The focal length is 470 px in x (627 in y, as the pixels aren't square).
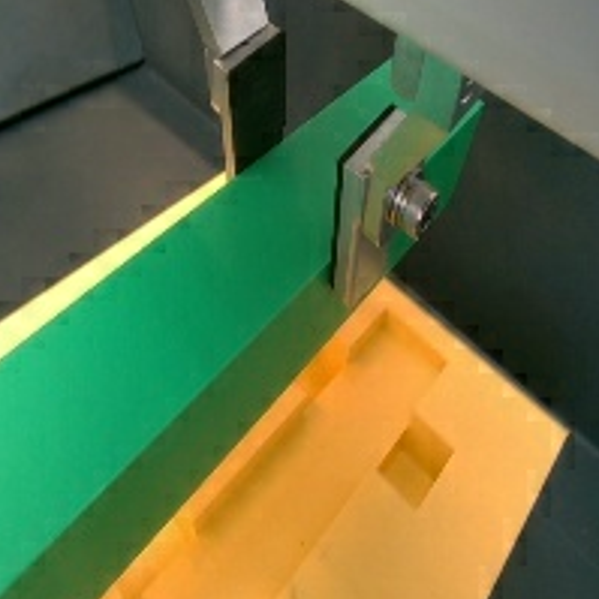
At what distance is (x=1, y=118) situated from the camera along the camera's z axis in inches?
16.05

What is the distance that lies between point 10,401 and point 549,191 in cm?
27.3

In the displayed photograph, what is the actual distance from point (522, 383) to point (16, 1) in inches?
19.10

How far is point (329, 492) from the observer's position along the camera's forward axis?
0.690 ft

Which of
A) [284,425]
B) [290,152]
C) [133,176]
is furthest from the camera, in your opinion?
[133,176]

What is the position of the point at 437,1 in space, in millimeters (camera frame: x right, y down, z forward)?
(18, -29, 63)

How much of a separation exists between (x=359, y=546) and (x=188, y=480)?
0.316 feet

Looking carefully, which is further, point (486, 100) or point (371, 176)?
point (486, 100)

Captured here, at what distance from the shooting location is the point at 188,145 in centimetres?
42.2

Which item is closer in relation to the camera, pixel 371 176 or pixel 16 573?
pixel 16 573

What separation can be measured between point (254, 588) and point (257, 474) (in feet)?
0.126

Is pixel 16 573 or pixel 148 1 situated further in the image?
pixel 148 1

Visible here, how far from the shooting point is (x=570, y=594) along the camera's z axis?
0.790ft

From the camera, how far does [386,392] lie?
0.796ft

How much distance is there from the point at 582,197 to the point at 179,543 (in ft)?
0.802

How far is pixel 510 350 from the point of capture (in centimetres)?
31.0

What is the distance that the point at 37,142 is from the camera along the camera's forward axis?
1.331 ft

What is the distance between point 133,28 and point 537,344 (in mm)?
433

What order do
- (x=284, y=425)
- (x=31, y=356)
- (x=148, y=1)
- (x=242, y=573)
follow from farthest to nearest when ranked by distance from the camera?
(x=148, y=1) → (x=284, y=425) → (x=242, y=573) → (x=31, y=356)

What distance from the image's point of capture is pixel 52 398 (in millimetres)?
98

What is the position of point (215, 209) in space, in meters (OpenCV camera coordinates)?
(-0.024, -0.019, 0.133)

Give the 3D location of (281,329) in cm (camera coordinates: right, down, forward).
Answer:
(-0.5, 0.6, 12.2)

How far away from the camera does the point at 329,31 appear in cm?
33.7
